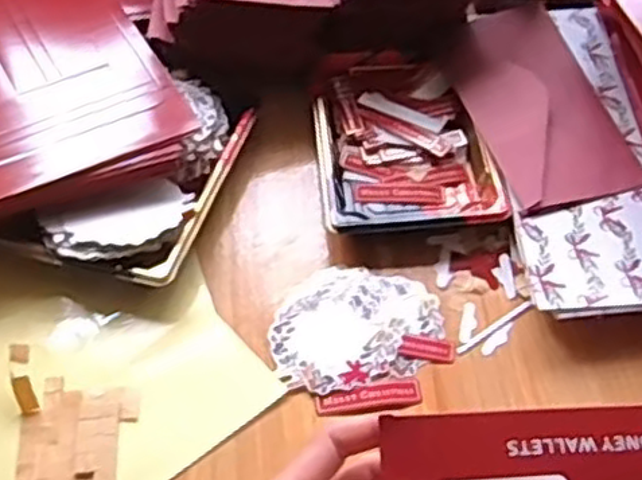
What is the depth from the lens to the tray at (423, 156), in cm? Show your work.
Opposite edges: (318, 174), (499, 175)
Real size across the view ~ 12.1 cm
Size in the image = sqrt((499 - 318)**2 + (175 - 174)**2) = 181 px
Focal length ~ 820 px
Distance = focal length * real size / size in the image = 820 * 12.1 / 181 = 54.8 cm
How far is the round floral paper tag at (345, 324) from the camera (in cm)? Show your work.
Opposite edges: (267, 333), (445, 334)
Real size across the view ~ 10.4 cm
Size in the image = sqrt((445 - 267)**2 + (334 - 333)**2) = 178 px
Distance = focal length * real size / size in the image = 820 * 10.4 / 178 = 47.9 cm
